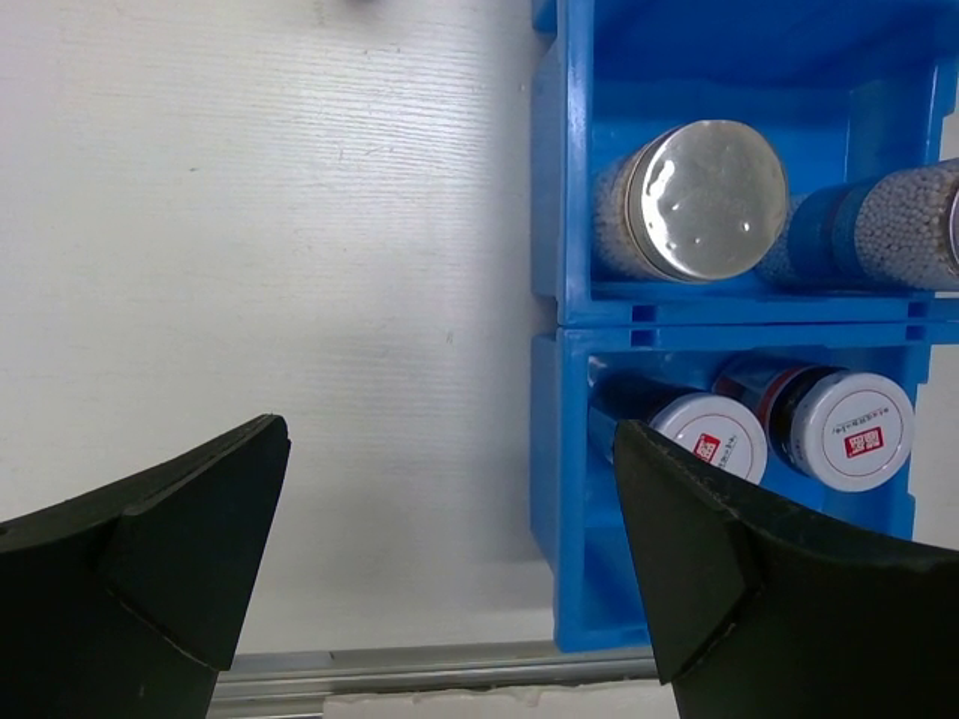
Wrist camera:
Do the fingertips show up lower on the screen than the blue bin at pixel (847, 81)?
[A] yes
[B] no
[A] yes

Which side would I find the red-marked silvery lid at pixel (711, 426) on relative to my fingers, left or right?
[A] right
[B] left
[A] right

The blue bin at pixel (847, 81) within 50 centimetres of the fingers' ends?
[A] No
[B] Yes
[B] Yes

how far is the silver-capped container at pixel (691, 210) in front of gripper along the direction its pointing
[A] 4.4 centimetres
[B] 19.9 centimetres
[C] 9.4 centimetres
[C] 9.4 centimetres

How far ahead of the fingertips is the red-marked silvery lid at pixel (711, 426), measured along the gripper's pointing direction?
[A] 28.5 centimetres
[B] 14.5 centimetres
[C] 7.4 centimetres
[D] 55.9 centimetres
[C] 7.4 centimetres

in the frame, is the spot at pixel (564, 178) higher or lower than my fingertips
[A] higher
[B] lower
[A] higher

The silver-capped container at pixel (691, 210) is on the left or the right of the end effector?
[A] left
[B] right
[B] right

